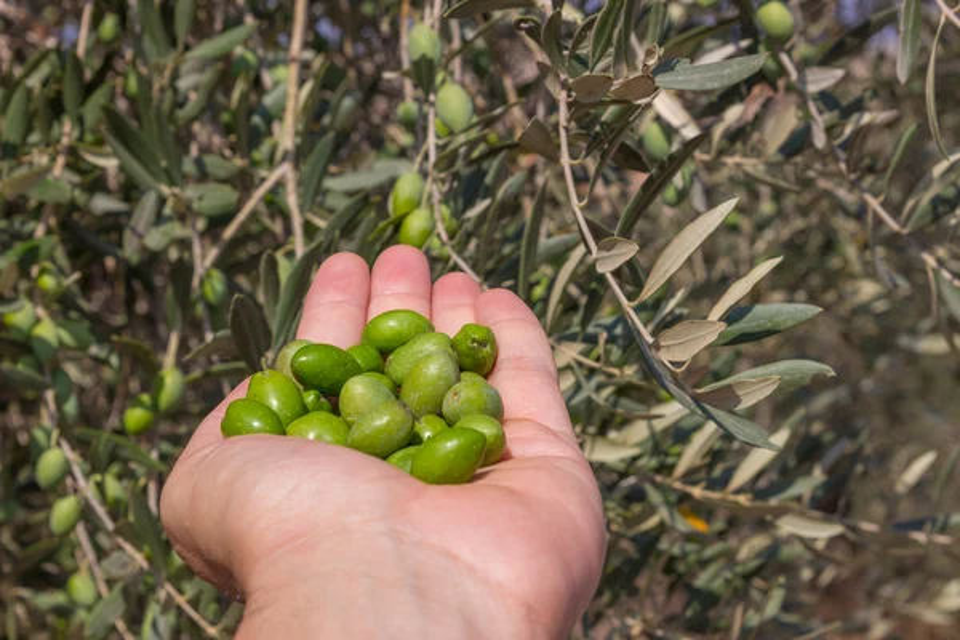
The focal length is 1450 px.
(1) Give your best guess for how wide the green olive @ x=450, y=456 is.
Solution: 1.5 cm
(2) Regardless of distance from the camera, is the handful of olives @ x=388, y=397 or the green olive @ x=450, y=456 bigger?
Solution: the handful of olives
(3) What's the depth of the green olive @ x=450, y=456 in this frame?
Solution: 40.6 cm
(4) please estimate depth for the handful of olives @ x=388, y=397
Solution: 46.0 cm
